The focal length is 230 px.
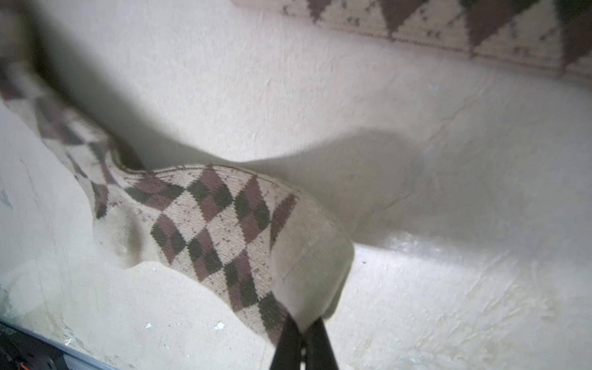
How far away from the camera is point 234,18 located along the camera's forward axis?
10.5 cm

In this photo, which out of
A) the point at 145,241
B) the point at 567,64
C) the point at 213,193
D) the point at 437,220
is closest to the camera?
the point at 567,64

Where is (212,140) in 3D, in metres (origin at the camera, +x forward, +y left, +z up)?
(0.128, 0.044, 0.022)

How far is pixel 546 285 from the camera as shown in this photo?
0.098 metres

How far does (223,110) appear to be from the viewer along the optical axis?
121mm

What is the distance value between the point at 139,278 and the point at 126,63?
0.150 meters

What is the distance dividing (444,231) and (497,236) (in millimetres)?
20

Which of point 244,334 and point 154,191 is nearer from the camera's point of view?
point 154,191

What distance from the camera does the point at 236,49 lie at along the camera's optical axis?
0.359 ft

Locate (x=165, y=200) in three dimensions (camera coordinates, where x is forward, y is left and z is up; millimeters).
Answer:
(142, 77, -9)

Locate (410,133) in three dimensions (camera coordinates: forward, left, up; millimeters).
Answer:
(97, -48, 20)

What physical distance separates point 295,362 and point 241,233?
7.6 centimetres

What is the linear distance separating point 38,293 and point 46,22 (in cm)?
27.0

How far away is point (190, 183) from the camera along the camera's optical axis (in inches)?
5.28

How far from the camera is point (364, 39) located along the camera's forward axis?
0.093m

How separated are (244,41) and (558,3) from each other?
11.1cm

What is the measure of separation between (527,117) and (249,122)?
11.4 cm

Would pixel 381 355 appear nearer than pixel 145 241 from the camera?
Yes

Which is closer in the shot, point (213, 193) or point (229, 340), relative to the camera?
point (213, 193)

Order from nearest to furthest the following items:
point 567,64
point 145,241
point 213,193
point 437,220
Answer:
point 567,64 < point 437,220 < point 213,193 < point 145,241

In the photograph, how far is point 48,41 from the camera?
5.62 inches

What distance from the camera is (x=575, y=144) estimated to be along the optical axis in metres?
0.081

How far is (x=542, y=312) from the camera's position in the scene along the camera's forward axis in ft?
0.333
